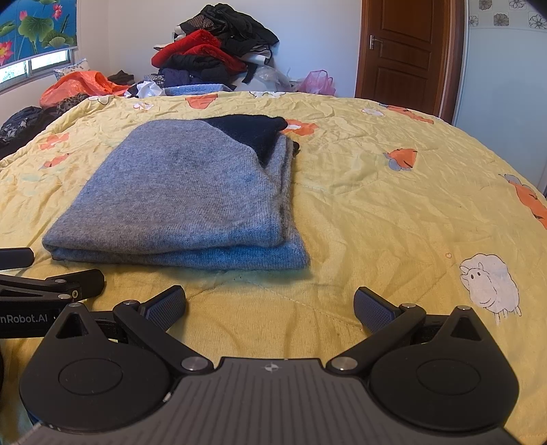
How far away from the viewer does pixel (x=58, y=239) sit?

14.9 cm

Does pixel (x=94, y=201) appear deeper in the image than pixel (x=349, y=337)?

Yes

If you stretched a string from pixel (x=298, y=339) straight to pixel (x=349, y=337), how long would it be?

2.8 cm

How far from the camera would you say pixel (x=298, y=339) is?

12.4 cm

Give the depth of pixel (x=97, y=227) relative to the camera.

16.0 cm

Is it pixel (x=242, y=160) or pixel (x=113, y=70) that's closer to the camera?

Pixel (x=242, y=160)

